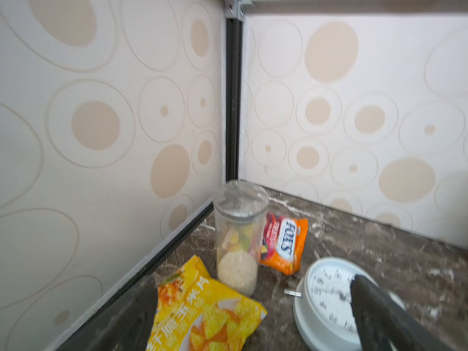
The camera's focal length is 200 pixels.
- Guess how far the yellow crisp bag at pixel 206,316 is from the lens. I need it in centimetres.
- around 22.9 cm
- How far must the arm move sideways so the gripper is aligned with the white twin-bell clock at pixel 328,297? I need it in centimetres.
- 9.8 cm right
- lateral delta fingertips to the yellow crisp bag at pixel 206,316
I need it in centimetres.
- 5.5 cm left
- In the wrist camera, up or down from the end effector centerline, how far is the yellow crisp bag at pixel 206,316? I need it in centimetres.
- 15.3 cm down
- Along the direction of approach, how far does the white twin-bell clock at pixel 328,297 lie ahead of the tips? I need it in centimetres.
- around 10.0 cm
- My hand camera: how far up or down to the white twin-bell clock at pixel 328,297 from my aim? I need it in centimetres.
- 16.3 cm down
